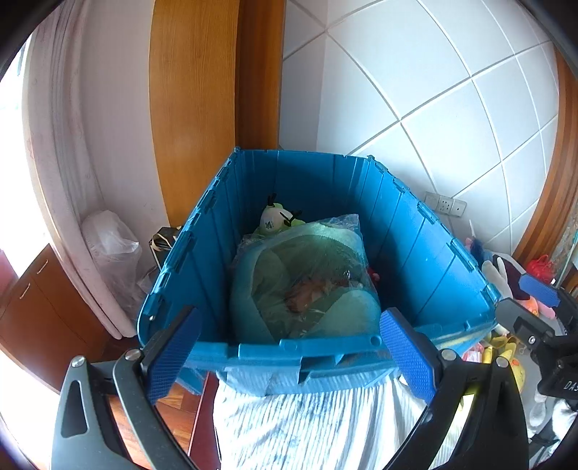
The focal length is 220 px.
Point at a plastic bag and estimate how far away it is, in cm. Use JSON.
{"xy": [302, 281], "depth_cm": 34.2}
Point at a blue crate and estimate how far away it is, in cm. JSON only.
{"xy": [432, 280], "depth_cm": 31.7}
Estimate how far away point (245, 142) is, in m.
0.643
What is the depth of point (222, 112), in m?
0.542
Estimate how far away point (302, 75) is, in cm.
58.1
